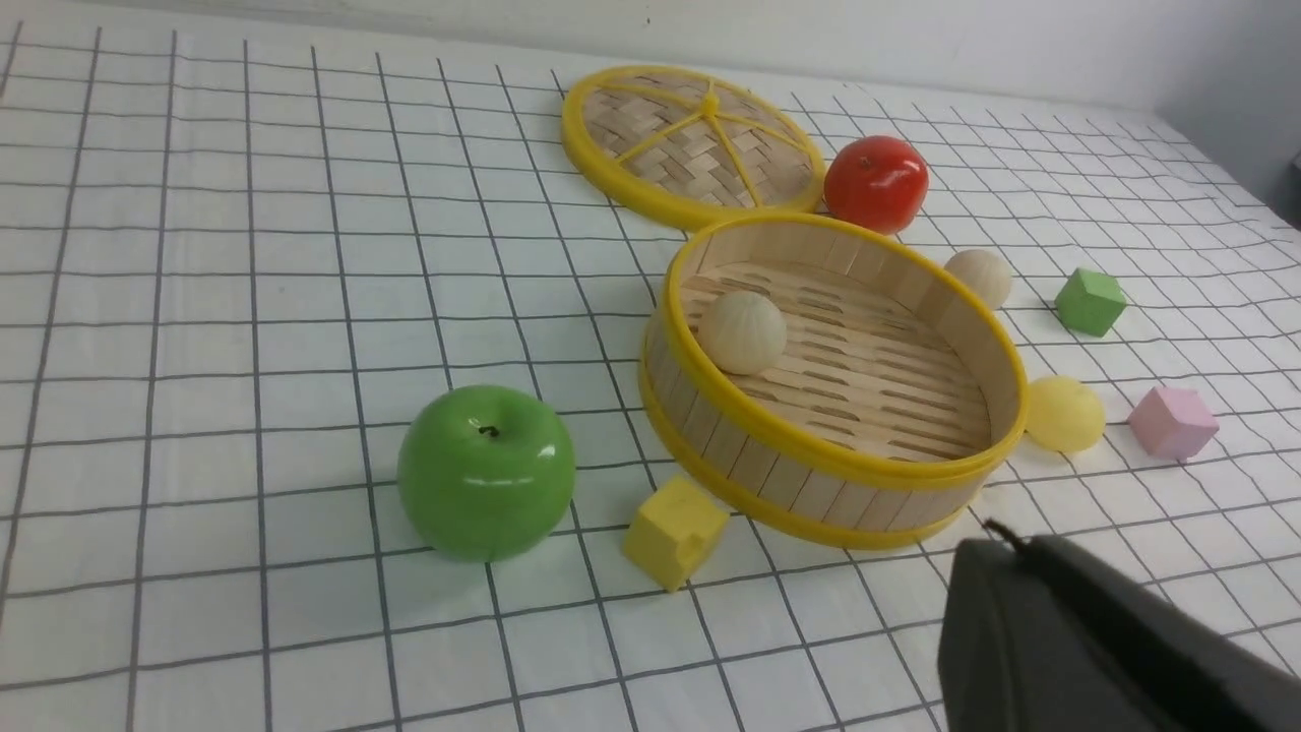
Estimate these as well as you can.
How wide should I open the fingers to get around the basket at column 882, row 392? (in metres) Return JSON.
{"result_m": 0.203}
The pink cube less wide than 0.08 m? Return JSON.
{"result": true}
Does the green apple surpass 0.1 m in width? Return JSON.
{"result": false}
